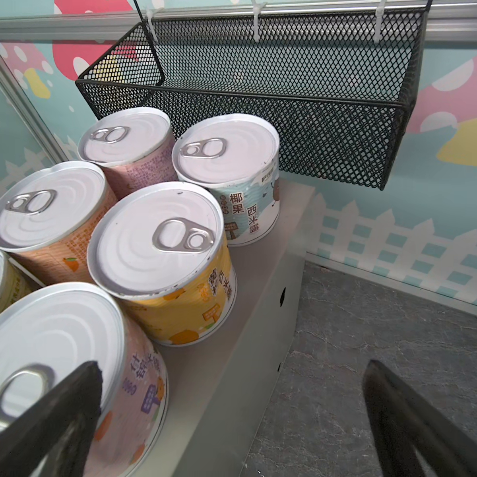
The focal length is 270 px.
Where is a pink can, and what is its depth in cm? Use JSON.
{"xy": [128, 143], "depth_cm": 20.5}
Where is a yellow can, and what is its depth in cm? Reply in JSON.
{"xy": [157, 251], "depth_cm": 13.9}
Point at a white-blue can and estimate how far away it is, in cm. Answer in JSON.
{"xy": [226, 151], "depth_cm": 18.2}
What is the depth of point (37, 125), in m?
0.773
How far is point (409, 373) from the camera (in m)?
0.444
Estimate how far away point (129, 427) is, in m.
0.110
